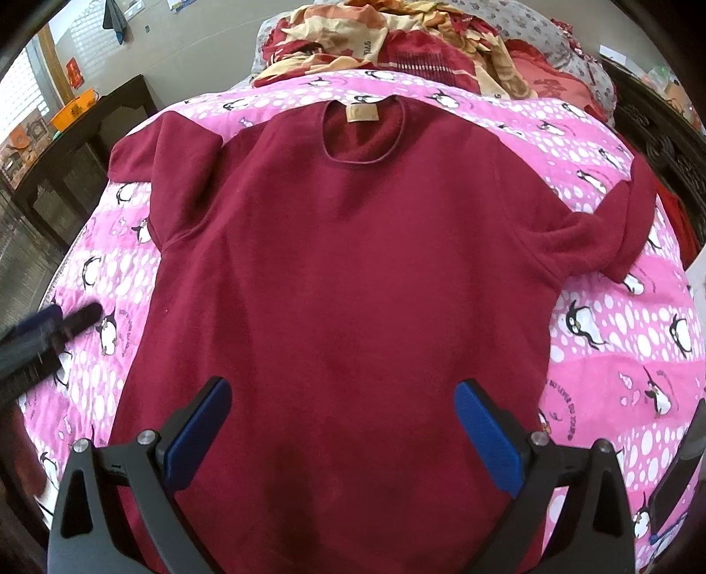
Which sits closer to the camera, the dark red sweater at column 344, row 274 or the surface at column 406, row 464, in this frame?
surface at column 406, row 464
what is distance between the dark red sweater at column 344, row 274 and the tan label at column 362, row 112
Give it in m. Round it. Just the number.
0.17
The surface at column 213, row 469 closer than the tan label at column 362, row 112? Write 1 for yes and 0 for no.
1
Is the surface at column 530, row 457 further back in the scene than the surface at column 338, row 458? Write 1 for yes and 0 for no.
0
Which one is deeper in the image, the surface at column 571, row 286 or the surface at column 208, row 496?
surface at column 571, row 286
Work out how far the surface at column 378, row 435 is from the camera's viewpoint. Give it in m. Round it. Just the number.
0.14
